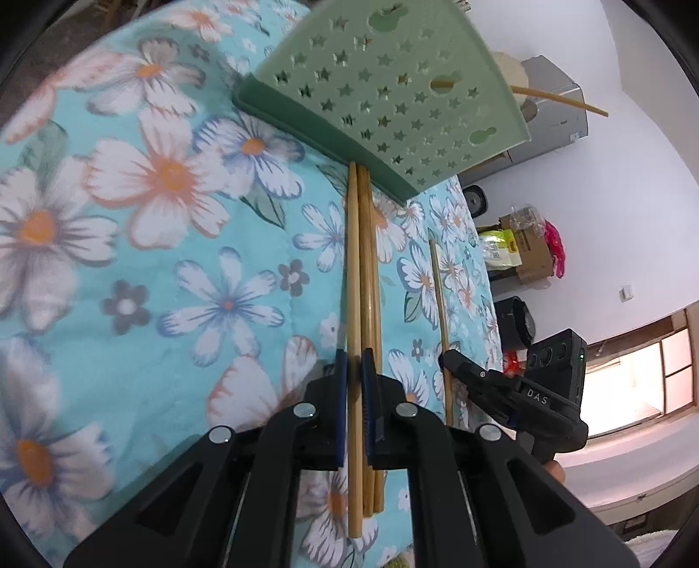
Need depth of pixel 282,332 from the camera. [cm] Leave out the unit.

11.0

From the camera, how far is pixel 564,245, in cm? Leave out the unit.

154.3

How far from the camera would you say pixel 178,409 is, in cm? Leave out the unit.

7.0

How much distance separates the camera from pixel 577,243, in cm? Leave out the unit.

146.6

